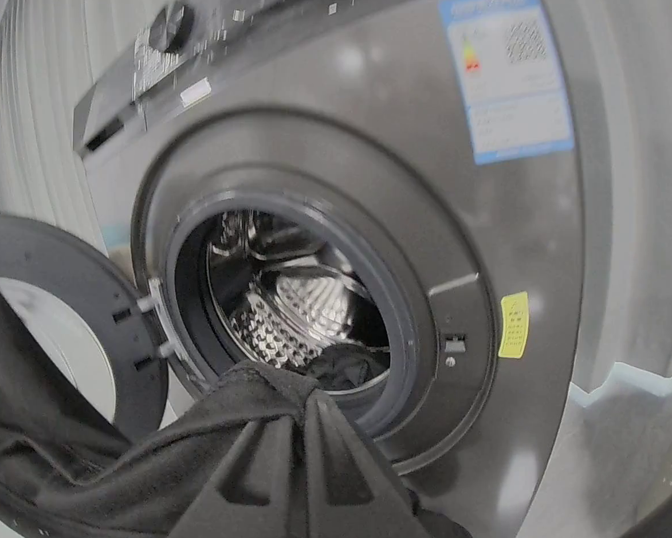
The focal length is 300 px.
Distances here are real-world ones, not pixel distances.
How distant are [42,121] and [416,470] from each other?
2192mm

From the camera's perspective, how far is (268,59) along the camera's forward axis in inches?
7.71

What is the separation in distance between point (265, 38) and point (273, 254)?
1.622 ft

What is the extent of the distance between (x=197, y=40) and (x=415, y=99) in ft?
0.658

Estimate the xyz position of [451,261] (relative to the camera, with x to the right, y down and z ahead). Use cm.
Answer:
(8.7, -0.4, 22.1)

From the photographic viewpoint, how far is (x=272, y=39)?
0.615 feet

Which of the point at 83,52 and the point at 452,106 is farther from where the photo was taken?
the point at 83,52

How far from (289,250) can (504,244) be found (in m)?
0.490

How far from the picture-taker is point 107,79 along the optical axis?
0.882 feet

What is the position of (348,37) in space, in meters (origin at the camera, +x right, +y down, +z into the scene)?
(0.014, -0.160, 0.172)

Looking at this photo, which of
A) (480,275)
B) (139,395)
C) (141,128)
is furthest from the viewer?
(139,395)

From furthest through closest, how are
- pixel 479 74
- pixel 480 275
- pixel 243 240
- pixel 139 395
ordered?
pixel 243 240 → pixel 139 395 → pixel 480 275 → pixel 479 74

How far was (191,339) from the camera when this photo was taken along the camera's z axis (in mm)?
390

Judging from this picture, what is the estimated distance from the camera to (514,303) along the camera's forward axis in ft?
0.680

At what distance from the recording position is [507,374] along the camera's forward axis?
23.1 cm

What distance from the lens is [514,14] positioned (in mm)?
134

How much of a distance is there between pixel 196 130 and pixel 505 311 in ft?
1.037

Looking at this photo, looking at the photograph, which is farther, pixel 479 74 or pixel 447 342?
pixel 447 342

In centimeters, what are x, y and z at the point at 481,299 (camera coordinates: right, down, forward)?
(11.1, 2.4, 22.1)

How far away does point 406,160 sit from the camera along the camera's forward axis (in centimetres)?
19.8

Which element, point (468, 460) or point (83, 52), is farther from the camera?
point (83, 52)

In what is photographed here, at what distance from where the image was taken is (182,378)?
0.441 m

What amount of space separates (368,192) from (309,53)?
0.379ft
